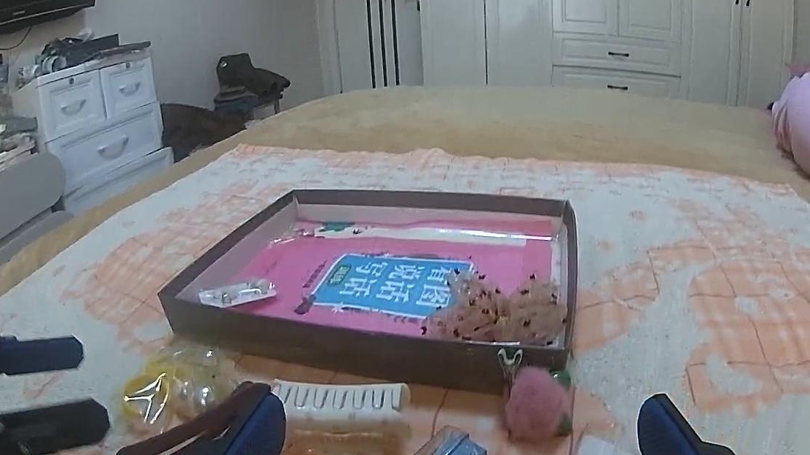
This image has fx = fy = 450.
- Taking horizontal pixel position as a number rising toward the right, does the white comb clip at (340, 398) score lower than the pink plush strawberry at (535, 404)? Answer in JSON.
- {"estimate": "yes"}
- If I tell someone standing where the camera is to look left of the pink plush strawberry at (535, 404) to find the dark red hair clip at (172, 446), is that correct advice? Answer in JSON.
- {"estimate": "yes"}
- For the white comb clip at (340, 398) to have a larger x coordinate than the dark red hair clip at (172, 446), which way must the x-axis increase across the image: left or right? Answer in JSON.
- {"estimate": "right"}
